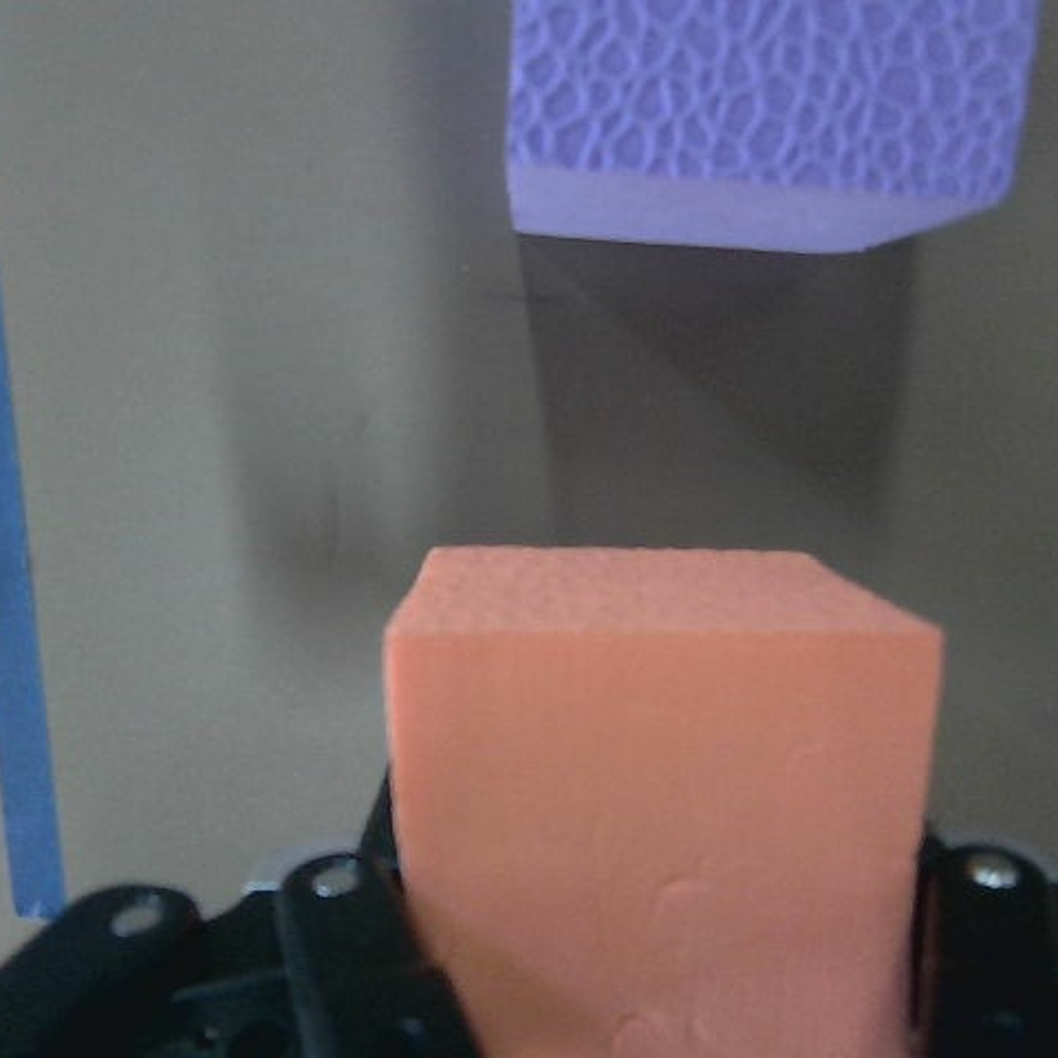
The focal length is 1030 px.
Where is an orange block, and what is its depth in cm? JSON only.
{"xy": [662, 796], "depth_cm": 10.6}
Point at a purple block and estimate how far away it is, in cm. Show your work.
Location: (772, 113)
Edge pixels: (508, 126), (1021, 126)
Span in pixels = 1021 - 508 = 513 px
True span: about 5.9 cm
Distance = focal length * true span / span in pixels = 1030 * 5.9 / 513 = 11.8 cm
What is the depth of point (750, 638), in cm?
10.4
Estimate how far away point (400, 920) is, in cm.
10.0
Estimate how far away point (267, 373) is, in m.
0.183
